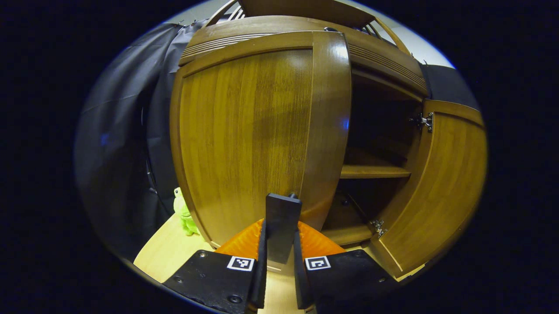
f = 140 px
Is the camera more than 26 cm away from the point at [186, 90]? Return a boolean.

false

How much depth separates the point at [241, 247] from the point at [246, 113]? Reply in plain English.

4.1 cm more distance.

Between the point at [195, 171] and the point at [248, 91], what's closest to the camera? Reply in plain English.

Pretty sure it's the point at [248, 91].

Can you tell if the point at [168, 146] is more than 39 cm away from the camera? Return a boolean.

true

